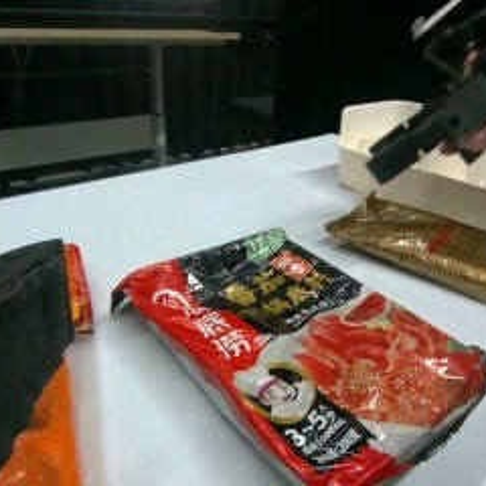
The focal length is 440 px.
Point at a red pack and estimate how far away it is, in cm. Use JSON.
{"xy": [351, 387], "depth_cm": 20.9}
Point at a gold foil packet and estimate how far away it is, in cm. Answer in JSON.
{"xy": [446, 250], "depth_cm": 36.5}
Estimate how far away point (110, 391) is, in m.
0.24
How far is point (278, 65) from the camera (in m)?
1.51
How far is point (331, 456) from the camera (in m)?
0.18
